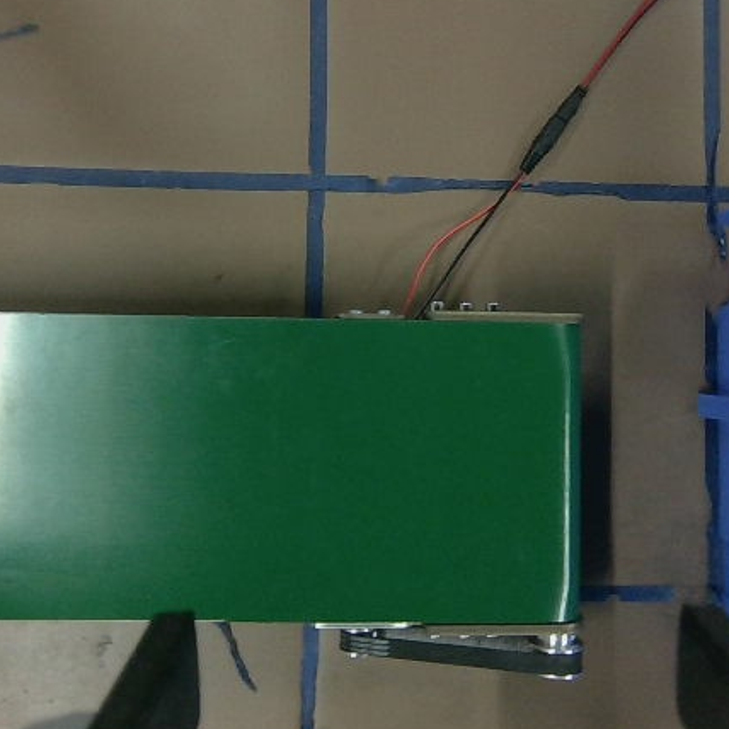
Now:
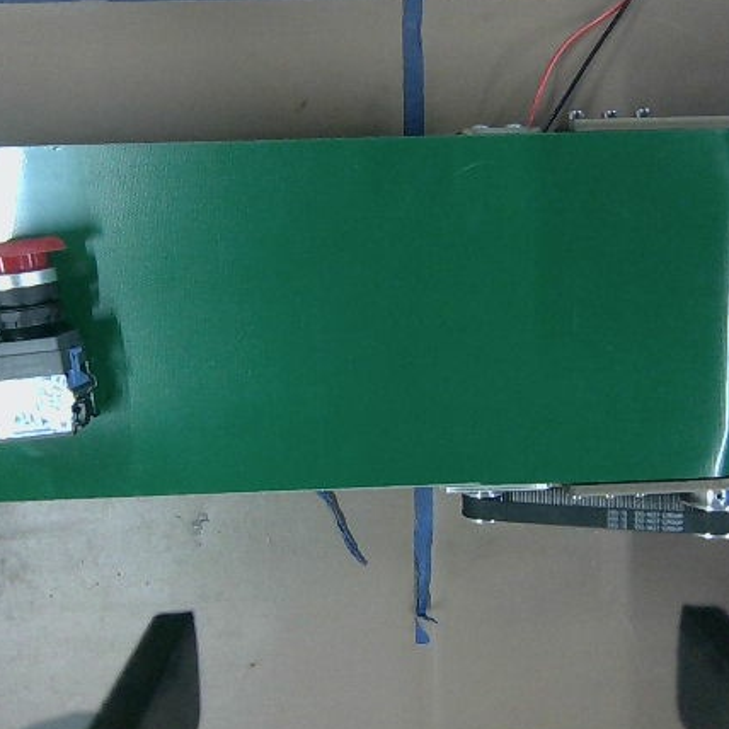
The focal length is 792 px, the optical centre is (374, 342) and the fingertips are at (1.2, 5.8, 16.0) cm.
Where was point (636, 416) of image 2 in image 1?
[486, 565]
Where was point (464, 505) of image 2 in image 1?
[341, 639]
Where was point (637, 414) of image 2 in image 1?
[487, 563]
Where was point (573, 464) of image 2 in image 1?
[427, 606]
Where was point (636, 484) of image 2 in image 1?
[485, 626]
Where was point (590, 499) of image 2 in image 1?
[447, 638]
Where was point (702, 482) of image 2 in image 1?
[545, 627]
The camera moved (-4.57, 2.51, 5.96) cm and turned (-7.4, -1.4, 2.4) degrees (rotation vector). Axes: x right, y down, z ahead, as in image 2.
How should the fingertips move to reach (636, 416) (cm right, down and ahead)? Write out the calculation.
In image 1: (486, 565)
Lens distortion: small
Corrected for the turn = (486, 565) rotated by (7.4, 1.4, -2.4) degrees = (509, 453)
Parallax in x = 509 - 636 = -127 px
Pixels from centre = 509 - 374 = 135 px
Depth = (focal length · move right - pixels from centre · move ahead) / parallax = (792 · (-4.57) - 135 · 5.96) / (-127) = (-3619.44 - 804.6) / (-127) = -4424.04 / (-127) = 34.8 cm
Right of the camera = (x - centre x) · depth / focal length = (636 - 374) · 34.8 / 792 = 11.5 cm
Down from the camera = (y - centre y) · depth / focal length = (416 - 342) · 34.8 / 792 = 3.3 cm
From the fingertips = (right, down, depth) - fingertips = (11.5, 3.3, 34.8) - (1.2, 5.8, 16.0) = (10.3, -2.5, 18.8) cm
Is that point where the fingertips would close? no
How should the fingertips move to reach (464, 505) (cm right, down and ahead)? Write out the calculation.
In image 1: (341, 639)
Lens distortion: small
Corrected for the turn = (341, 639) rotated by (7.4, 1.4, -2.4) degrees = (371, 528)
Parallax in x = 371 - 464 = -93 px
Pixels from centre = 371 - 374 = -3 px
Depth = (focal length · move right - pixels from centre · move ahead) / parallax = (792 · (-4.57) - (-3) · 5.96) / (-93) = (-3619.44 - (-17.88)) / (-93) = -3601.56 / (-93) = 38.7 cm
Right of the camera = (x - centre x) · depth / focal length = (464 - 374) · 38.7 / 792 = 4.4 cm
Down from the camera = (y - centre y) · depth / focal length = (505 - 342) · 38.7 / 792 = 8.0 cm
From the fingertips = (right, down, depth) - fingertips = (4.4, 8.0, 38.7) - (1.2, 5.8, 16.0) = (3.2, 2.2, 22.7) cm
Is that point where the fingertips would close? no
